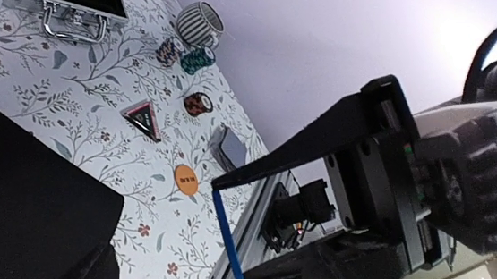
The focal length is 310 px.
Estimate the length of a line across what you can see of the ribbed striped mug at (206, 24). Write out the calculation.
Real size ≈ 10.2 cm
Edges: (177, 21), (223, 27)
Apparent size = √((223 - 177)² + (27 - 21)²) = 46 px
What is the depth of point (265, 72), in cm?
77.3
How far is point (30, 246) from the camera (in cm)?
21.5
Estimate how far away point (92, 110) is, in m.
0.359
